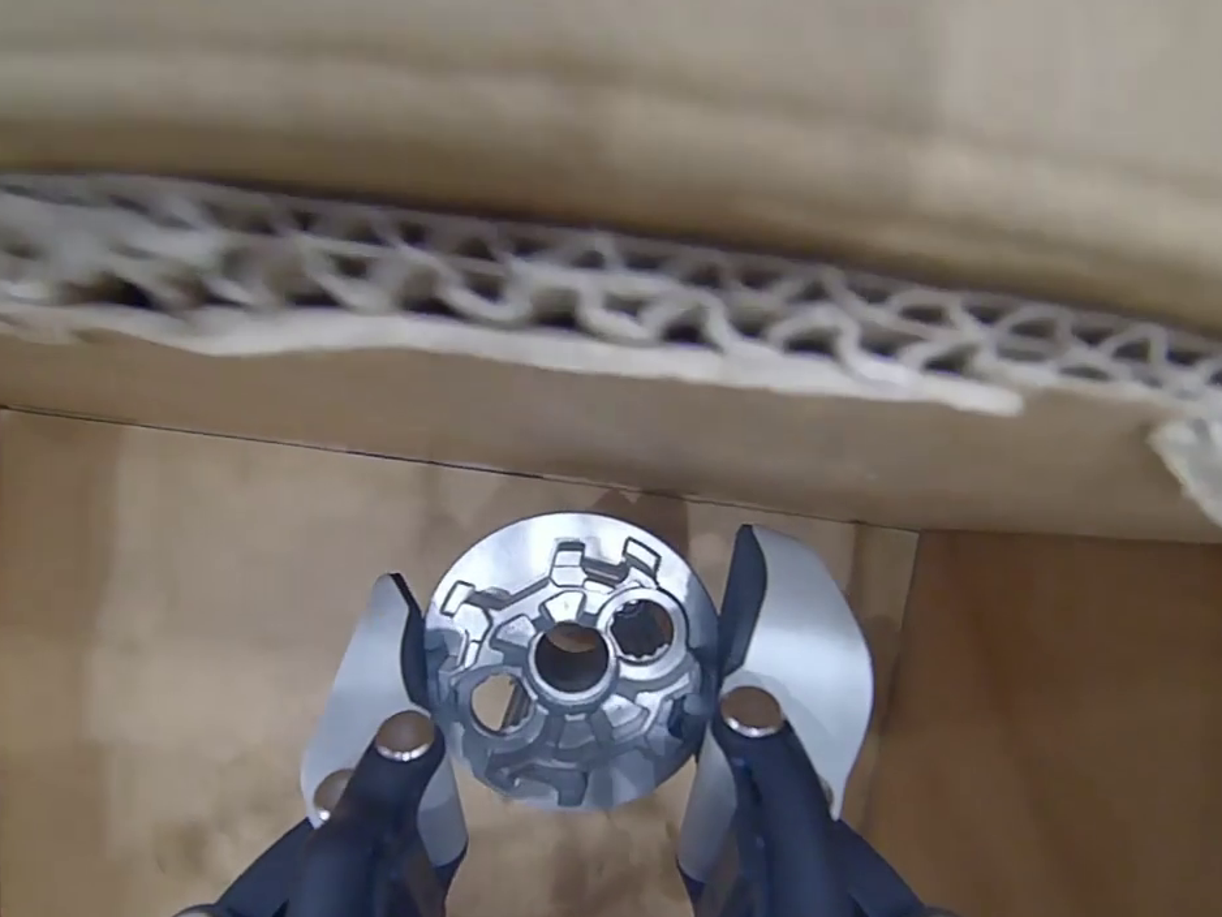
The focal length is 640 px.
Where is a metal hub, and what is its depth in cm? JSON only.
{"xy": [590, 618], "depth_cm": 10.7}
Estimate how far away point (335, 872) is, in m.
0.07
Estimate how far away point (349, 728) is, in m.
0.09
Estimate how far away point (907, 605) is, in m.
0.18
